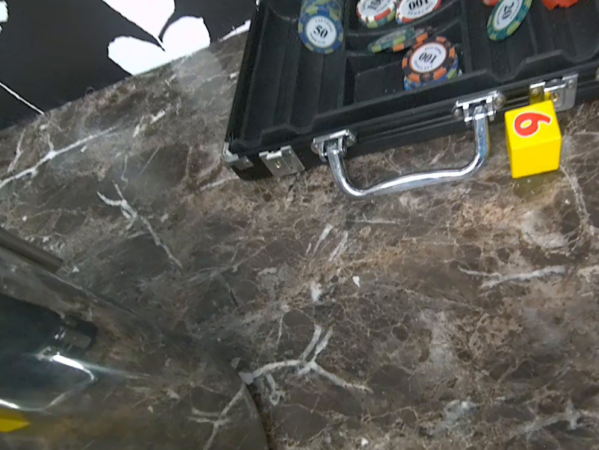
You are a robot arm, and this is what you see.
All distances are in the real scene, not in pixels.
Distance (the spot at [522, 351], the spot at [265, 44]) = 330 mm
greater camera distance (the spot at [347, 400], the spot at [244, 64]) = the spot at [244, 64]
extra camera distance the spot at [560, 69] compared to the spot at [522, 351] = 31 mm
the spot at [265, 44] distance to camera = 399 mm
the spot at [396, 170] observed depth = 287 mm
the spot at [340, 130] depth value = 284 mm
the spot at [560, 69] → the spot at [244, 64] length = 257 mm
